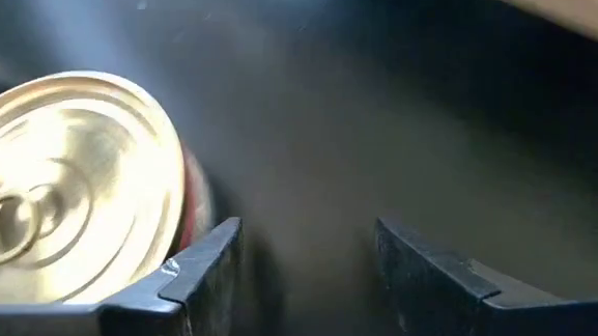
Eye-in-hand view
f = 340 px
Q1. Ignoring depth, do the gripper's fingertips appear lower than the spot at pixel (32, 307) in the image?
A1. no

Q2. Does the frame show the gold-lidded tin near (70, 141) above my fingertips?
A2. yes

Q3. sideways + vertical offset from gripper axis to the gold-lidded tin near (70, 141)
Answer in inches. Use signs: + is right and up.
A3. (-3.1, +1.1)

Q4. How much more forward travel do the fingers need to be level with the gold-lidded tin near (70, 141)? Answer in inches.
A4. 0.4

